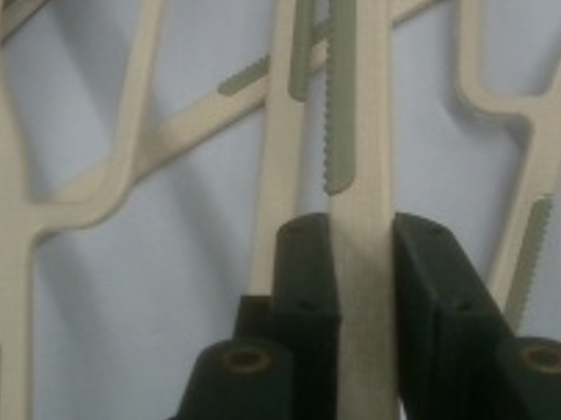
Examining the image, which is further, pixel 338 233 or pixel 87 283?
pixel 87 283

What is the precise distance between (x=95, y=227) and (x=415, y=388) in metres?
0.14

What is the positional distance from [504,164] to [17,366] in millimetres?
155

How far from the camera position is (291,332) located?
7.4 cm

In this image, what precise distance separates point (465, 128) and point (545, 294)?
55 mm

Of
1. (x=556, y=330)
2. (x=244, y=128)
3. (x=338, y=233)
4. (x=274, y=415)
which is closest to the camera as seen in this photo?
(x=274, y=415)

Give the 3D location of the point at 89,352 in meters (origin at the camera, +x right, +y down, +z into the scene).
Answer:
(-0.059, 0.044, 0.186)

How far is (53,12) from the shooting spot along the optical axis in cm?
20.9

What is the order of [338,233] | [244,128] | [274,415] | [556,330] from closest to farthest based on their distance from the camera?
[274,415], [338,233], [556,330], [244,128]

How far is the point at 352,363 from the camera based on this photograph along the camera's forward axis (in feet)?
0.31

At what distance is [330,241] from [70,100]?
131 millimetres

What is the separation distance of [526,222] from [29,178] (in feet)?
0.49

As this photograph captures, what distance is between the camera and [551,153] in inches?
6.80

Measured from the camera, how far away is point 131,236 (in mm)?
191

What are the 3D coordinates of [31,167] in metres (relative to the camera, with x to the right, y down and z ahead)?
(-0.081, -0.014, 0.199)

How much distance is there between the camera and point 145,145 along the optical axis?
194 millimetres

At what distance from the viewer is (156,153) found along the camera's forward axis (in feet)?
0.63

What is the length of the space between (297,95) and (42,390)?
120mm

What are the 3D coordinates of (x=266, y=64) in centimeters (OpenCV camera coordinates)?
(-0.4, -4.6, 19.2)

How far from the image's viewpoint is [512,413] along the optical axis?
0.205ft

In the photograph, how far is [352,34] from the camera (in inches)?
5.00

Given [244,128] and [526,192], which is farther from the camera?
[244,128]

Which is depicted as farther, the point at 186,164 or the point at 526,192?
the point at 186,164
